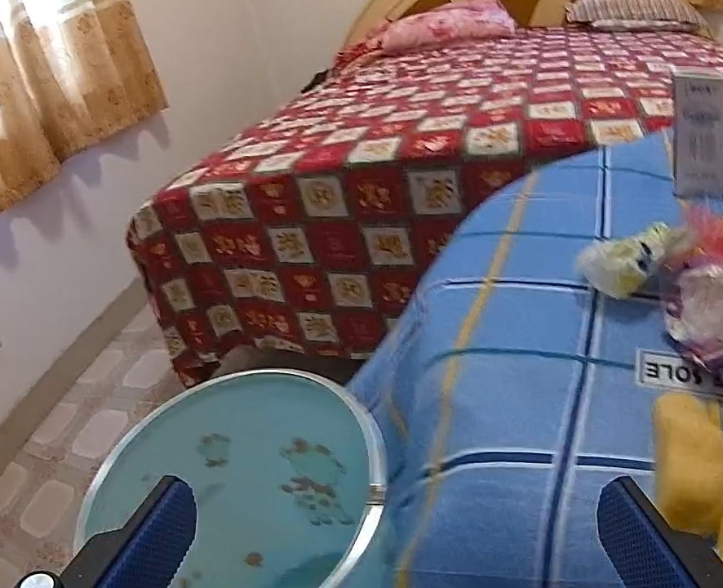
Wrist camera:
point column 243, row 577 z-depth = 0.412 m.
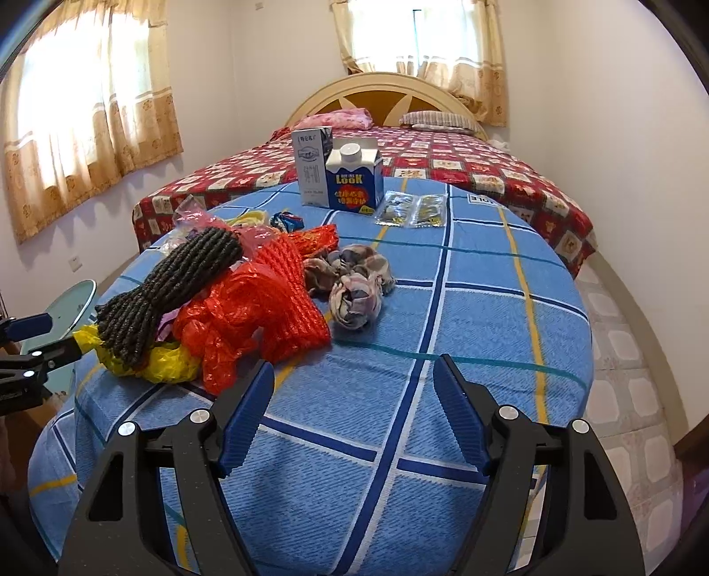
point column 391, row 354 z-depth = 0.175 m.
